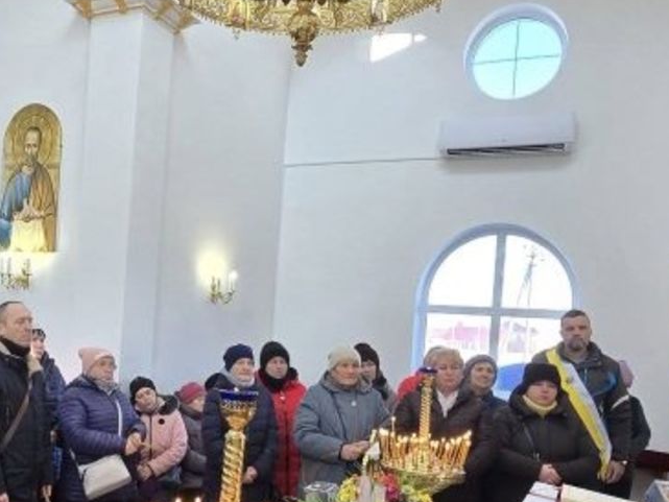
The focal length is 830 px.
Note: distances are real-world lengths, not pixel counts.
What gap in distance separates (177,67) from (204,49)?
0.48 metres

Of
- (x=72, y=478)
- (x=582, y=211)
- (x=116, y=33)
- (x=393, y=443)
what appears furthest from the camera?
(x=582, y=211)

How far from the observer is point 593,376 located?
19.8ft

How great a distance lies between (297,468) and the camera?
20.1ft

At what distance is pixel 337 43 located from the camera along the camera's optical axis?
10821mm

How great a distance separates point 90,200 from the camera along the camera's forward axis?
26.1 feet

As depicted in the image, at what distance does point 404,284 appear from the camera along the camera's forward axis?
1025cm

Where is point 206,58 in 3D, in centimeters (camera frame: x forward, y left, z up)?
(898, 141, 198)

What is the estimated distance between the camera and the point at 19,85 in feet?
28.2

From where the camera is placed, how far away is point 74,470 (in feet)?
16.0

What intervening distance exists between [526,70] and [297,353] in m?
4.15

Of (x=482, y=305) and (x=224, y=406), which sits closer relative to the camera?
(x=224, y=406)

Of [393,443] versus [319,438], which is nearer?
[393,443]

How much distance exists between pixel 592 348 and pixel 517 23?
17.7ft

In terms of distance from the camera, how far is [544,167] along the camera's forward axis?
9.94m

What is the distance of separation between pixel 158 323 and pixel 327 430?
3.39 metres

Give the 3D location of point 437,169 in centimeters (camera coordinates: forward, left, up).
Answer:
(1028, -110, 88)

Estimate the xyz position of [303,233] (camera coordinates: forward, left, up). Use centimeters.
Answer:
(1070, 46, 19)

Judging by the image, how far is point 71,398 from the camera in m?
4.91

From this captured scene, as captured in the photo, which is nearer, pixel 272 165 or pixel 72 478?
pixel 72 478

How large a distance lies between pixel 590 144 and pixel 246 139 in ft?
12.1

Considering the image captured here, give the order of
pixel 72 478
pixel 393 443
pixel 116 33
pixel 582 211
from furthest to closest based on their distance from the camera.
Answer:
pixel 582 211, pixel 116 33, pixel 72 478, pixel 393 443

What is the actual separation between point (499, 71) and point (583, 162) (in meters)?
1.46
